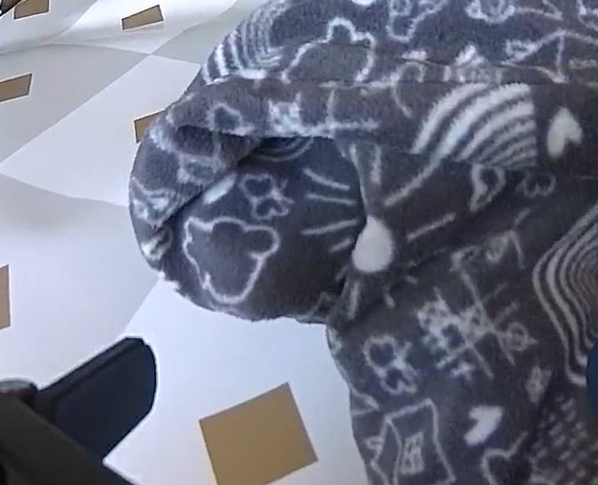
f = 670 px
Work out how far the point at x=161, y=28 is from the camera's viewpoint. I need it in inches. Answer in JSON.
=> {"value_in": 24.1}
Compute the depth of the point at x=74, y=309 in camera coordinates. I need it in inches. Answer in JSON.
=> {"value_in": 12.8}
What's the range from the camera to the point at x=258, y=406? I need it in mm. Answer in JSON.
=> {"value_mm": 281}
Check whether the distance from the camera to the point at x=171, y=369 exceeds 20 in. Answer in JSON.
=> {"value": false}
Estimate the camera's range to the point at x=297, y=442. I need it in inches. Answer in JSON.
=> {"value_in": 10.5}
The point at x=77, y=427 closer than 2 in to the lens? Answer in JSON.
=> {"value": false}
